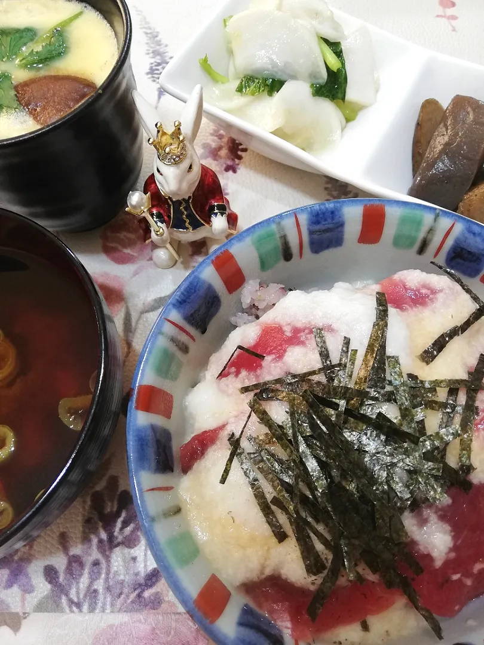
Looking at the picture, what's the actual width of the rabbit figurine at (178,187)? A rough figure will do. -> 32 mm
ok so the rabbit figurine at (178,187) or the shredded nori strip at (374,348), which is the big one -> The rabbit figurine
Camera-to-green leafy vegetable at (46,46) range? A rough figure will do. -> 248 mm
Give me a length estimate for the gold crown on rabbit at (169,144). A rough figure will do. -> 15 mm
